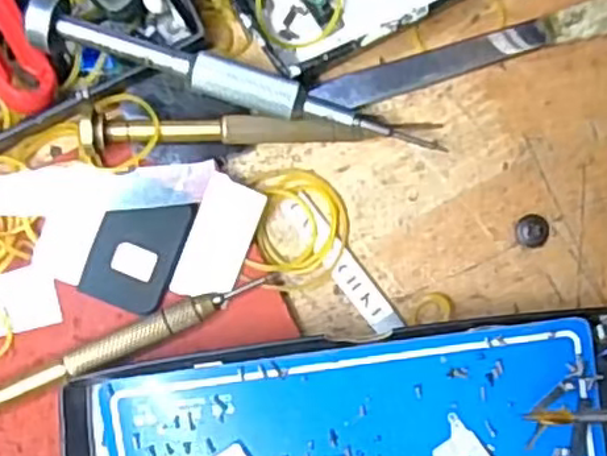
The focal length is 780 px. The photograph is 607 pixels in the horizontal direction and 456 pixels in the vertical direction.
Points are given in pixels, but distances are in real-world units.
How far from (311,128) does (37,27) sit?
0.274ft

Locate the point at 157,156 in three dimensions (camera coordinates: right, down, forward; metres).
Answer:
(-0.045, -0.022, 0.253)

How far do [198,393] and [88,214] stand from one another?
6.6cm

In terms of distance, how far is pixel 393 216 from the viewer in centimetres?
25.5

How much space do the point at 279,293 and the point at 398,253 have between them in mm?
41

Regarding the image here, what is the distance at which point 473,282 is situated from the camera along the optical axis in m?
0.252

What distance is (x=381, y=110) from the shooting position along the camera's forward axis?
10.14 inches

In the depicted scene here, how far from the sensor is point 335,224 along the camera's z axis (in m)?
0.254

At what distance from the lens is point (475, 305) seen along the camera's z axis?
251mm

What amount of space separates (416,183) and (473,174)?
0.019 m

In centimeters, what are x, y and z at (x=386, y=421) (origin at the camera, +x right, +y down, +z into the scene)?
(2.5, 5.9, 23.1)

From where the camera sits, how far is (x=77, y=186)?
0.823ft

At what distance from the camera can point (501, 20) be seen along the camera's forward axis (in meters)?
0.257

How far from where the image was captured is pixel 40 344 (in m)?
0.251

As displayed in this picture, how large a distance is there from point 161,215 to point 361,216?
0.064 m

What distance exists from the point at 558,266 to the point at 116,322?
5.68 inches

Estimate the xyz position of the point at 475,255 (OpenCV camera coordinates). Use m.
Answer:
(0.057, 0.009, 0.253)

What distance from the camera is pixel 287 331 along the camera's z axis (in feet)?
0.810
